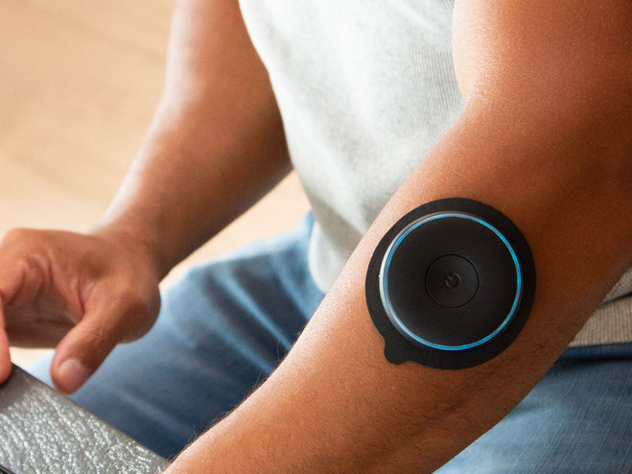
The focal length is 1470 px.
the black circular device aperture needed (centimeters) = 7.0
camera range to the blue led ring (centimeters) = 56.4
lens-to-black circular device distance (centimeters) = 56.3
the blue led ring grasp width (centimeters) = 5.4
